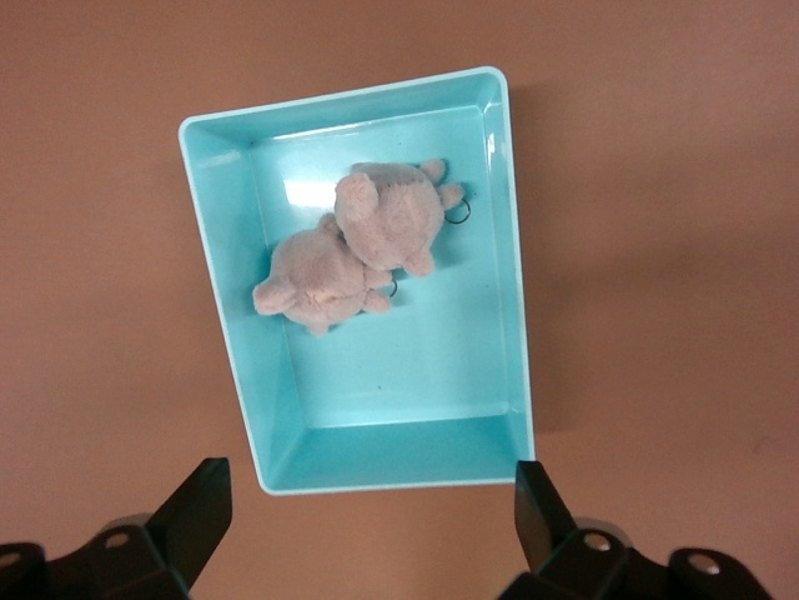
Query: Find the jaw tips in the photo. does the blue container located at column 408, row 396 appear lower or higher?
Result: Higher.
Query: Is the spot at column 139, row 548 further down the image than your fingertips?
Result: Yes.
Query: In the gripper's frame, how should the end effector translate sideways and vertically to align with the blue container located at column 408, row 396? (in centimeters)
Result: 1.5 cm right, then 6.2 cm down.
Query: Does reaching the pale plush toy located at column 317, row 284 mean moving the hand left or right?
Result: Left.
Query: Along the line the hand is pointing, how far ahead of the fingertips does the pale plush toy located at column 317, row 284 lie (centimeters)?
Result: 24.8 cm.
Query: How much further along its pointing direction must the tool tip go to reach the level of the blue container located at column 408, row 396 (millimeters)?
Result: 334 mm.
